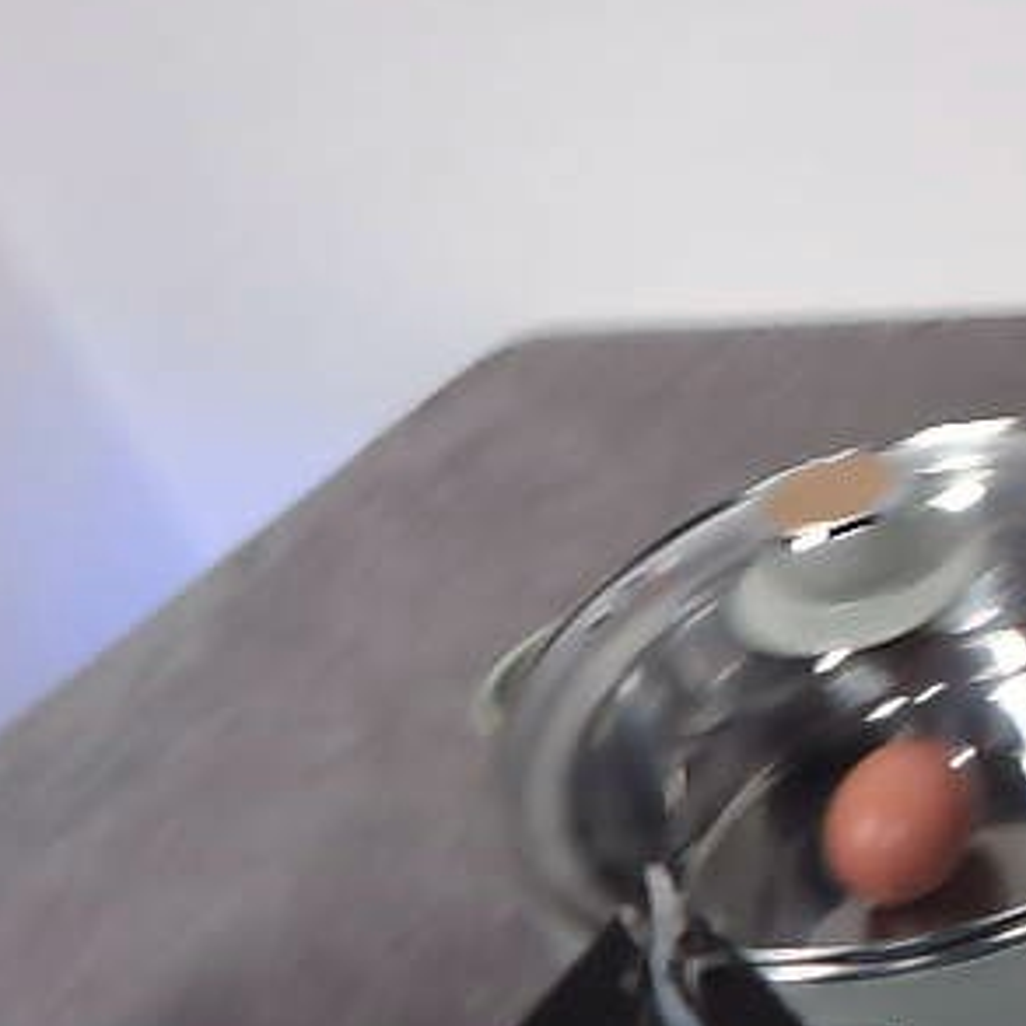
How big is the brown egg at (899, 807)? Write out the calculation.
Actual size ≈ 5.0 cm
Endpoints: (899, 740), (899, 901)
Size in pixels = 901 - 740 = 161 px
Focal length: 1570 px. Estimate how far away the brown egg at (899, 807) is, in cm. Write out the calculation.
Distance = focal length × actual size / size in pixels = 1570 × 5.0 / 161 = 48.8 cm
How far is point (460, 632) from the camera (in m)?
0.84
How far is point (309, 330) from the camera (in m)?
1.31
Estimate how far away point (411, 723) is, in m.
0.79
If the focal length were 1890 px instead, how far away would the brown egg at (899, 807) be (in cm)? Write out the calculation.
Distance = focal length × actual size / size in pixels = 1890 × 5.0 / 161 = 58.7 cm
